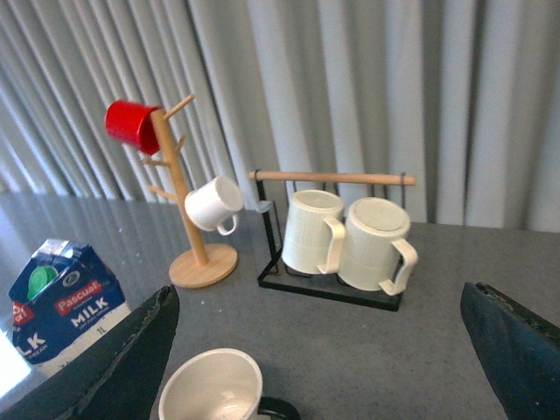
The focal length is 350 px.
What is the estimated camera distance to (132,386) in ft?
0.247

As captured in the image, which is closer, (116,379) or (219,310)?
(116,379)

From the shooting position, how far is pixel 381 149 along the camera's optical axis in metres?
0.649

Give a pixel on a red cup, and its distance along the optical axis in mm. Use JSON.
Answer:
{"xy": [131, 123], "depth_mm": 516}

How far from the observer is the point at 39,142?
101.5cm

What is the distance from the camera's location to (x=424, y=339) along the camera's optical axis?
43.3 cm

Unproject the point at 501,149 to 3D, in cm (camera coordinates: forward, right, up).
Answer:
(55.4, 35.5, 10.4)

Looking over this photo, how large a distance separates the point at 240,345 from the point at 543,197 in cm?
54.1

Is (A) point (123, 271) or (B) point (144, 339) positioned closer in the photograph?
(B) point (144, 339)

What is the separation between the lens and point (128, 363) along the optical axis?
0.073m

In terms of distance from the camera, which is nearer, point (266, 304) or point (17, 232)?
point (266, 304)

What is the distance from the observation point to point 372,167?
26.18 inches

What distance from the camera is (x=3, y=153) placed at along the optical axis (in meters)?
1.117

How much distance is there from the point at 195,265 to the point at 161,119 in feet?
0.878

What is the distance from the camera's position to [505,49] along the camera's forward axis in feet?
1.594

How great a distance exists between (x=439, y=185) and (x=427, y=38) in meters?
0.250

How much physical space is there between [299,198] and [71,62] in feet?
2.245

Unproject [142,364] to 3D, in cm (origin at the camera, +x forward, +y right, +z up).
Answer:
(7.9, -3.2, -3.4)
